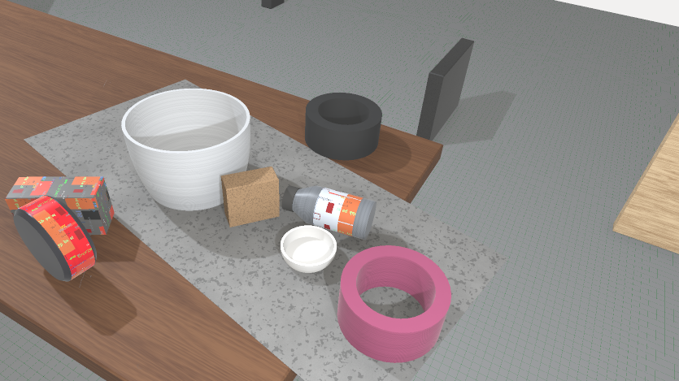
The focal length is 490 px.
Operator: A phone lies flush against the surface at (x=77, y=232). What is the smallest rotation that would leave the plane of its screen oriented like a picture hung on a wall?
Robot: 35°
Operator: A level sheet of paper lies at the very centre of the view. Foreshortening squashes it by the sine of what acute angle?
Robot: 39°
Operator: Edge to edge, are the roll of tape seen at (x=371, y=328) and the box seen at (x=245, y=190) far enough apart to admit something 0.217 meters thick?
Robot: No
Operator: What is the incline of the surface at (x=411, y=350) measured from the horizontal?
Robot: 90°
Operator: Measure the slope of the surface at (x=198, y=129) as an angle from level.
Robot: 81°
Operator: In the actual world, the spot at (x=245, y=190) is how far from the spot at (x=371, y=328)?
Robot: 0.217 meters
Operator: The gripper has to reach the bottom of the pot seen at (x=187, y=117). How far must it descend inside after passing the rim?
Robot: 0.088 meters
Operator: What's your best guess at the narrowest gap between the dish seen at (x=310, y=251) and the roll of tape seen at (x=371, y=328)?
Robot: 0.032 meters
